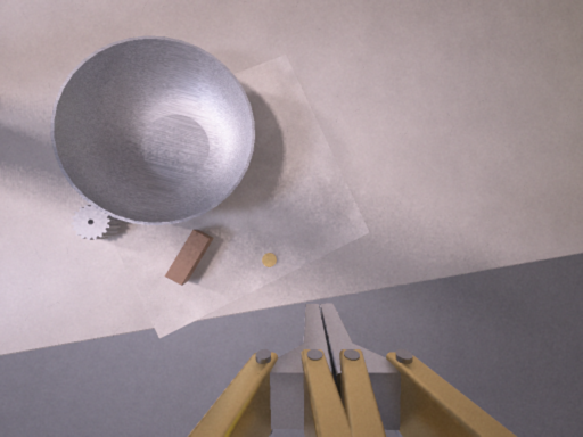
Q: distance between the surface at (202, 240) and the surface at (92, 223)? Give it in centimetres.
12.6
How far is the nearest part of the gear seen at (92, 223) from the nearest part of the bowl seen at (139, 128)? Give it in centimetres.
1.9
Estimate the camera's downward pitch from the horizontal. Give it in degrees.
83
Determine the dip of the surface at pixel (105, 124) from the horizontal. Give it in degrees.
39
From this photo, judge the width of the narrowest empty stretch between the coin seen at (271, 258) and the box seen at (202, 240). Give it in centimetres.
6.6
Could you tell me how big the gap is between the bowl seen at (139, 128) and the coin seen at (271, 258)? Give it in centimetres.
8.8
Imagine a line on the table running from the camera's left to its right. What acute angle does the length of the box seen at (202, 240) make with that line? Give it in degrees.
60
